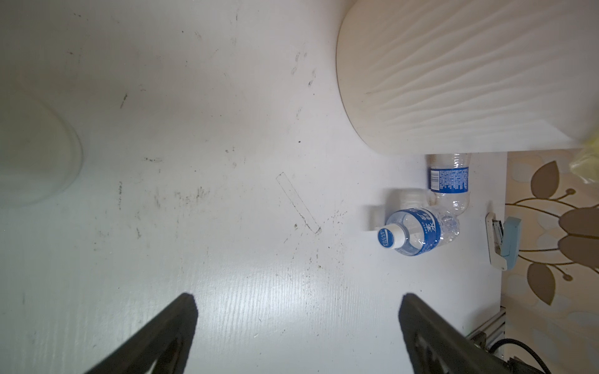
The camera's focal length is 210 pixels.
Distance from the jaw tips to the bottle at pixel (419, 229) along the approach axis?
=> 17.3 cm
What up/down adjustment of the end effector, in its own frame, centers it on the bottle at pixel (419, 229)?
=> 9.4 cm down
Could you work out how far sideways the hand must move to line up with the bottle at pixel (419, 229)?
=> 16.8 cm right
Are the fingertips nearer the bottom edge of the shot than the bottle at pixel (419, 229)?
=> yes
